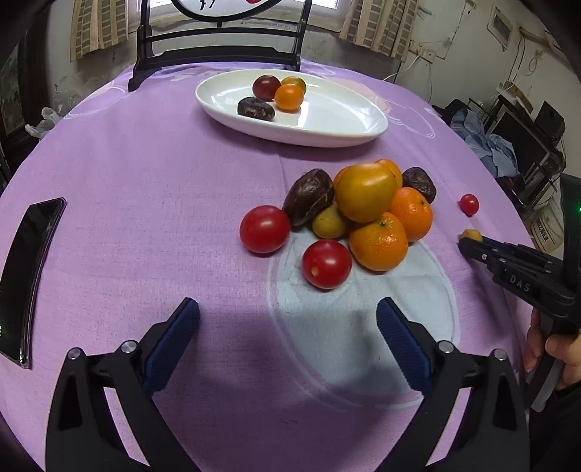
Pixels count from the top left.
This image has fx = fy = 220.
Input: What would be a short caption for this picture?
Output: Colorful small fruits on a purple table
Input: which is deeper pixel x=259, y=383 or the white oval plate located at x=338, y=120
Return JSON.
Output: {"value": "white oval plate located at x=338, y=120"}
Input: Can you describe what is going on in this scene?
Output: A purple table holds a cluster of small red, orange, yellow and dark round fruits or tomatoes, with a white oval dish behind them holding a few more. Black gripper fingers reach in from the bottom, and at the right a hand is on a black handheld device whose tip is at a small yellowish item. A black phone-like object lies at the left edge.
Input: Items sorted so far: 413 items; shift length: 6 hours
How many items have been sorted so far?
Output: 413 items
